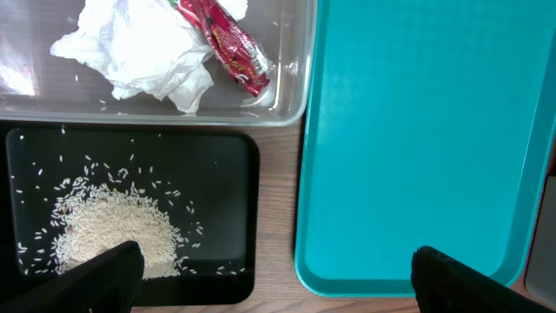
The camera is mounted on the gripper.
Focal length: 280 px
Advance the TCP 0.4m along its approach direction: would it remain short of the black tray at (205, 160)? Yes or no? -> No
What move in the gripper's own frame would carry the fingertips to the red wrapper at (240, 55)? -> 0.036m to the left, 0.042m up and 0.211m forward
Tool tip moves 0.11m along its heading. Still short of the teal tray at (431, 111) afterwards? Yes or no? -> Yes
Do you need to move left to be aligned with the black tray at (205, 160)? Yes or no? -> Yes
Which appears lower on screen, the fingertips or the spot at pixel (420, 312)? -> The spot at pixel (420, 312)
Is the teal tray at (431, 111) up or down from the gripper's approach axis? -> Down
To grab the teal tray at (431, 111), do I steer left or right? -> Right
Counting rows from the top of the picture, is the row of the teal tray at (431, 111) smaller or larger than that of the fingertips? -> Smaller
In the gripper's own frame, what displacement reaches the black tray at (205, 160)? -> 0.081m to the left, 0.068m down and 0.207m forward
